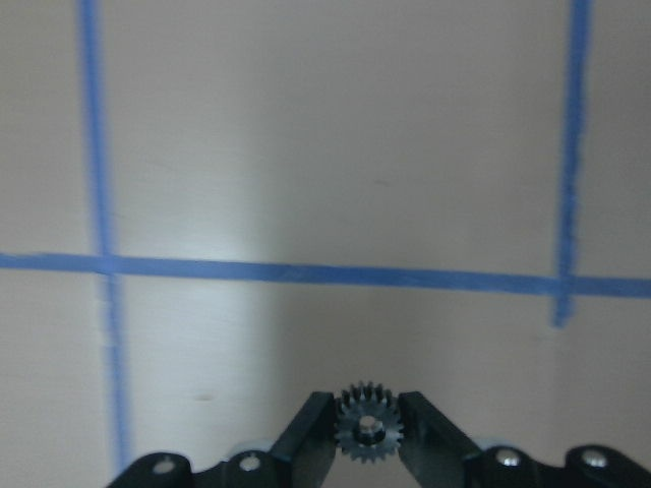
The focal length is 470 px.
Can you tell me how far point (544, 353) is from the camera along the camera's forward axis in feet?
0.823

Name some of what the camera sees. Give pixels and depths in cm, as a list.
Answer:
- gear (368, 436): 13.4 cm

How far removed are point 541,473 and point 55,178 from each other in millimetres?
269

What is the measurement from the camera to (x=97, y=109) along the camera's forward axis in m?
0.255

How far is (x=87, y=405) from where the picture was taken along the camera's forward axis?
27.8 centimetres

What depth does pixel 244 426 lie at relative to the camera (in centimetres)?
27.1

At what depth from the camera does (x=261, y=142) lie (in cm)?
25.0

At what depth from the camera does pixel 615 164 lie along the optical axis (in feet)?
0.773

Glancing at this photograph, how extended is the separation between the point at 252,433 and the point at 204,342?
0.060 metres

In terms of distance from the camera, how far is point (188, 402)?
27.2cm

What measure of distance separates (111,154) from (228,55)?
0.274ft

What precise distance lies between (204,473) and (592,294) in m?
0.216

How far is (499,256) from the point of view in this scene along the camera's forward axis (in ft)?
0.808

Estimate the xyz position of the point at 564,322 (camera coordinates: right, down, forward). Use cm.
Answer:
(12.4, 4.0, 24.8)

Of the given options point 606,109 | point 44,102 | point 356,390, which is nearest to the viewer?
point 356,390

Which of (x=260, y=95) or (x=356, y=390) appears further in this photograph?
(x=260, y=95)

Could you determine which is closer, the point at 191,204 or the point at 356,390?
the point at 356,390

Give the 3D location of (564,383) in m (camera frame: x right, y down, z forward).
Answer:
(0.126, 0.074, 0.252)
